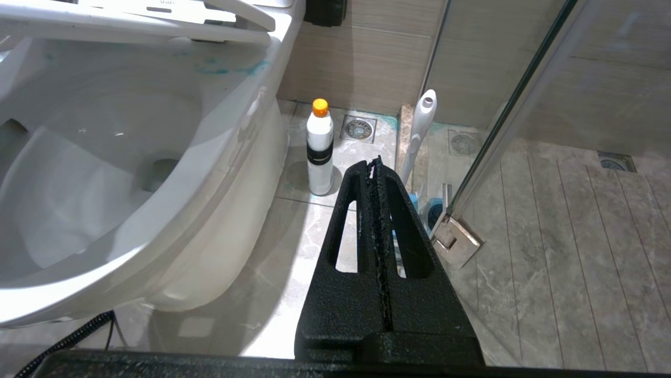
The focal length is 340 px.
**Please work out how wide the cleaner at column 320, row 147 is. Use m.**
0.059

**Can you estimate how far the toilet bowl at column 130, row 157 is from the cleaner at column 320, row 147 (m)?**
0.366

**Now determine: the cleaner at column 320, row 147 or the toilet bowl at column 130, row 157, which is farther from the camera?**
cleaner

